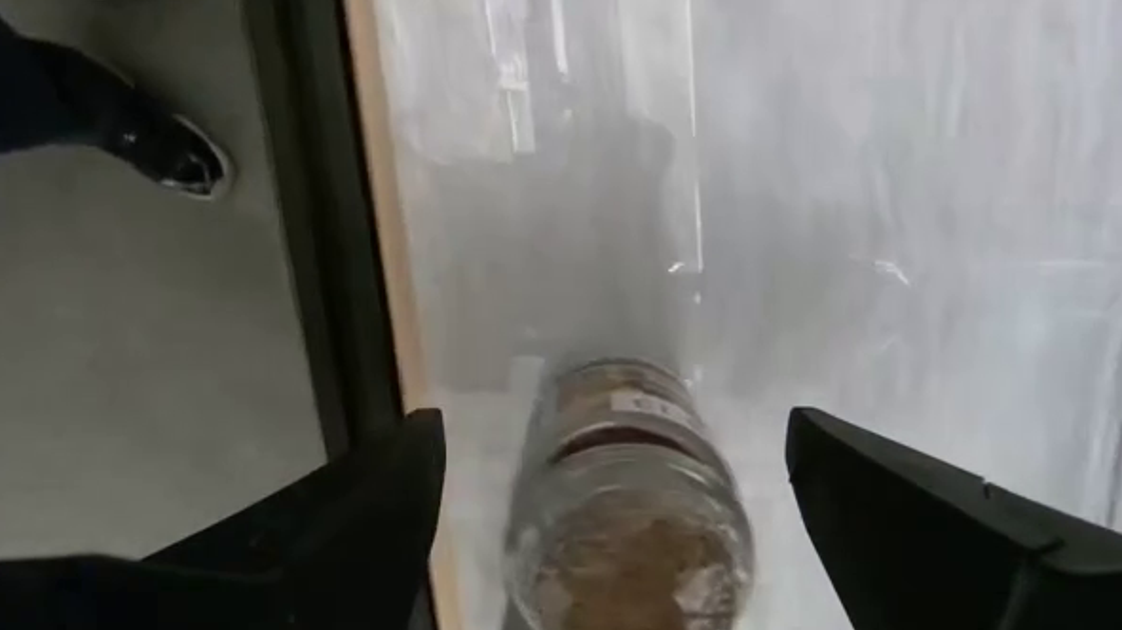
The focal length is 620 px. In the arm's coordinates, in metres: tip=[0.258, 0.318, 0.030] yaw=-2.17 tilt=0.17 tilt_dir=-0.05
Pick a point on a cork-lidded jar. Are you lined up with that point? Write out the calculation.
Cork-lidded jar: pixel (631, 507)
Going straight down, the gripper lands at: (622, 433)
Offset right in the picture: about 0.001 m
Offset up in the picture: about -0.004 m
Picture right, in the arm's axes = (cos(yaw), sin(yaw)) = (cos(-2.17), sin(-2.17)) = (-0.564, -0.826)
Picture up, in the arm's axes = (-sin(yaw), cos(yaw)) = (0.826, -0.564)
Move = offset right * picture right + offset up * picture up = 0.001 * (-0.564, -0.826) + (-0.004) * (0.826, -0.564) = (-0.004, 0.001) m
Target = tip + move = (0.258, 0.318) + (-0.004, 0.001) = (0.254, 0.319) m
Length of the move = sqrt((-0.004)^2 + 0.001^2) = 0.004 m
Lined up (within 0.02 m)? 0.004 < 0.02, so yes
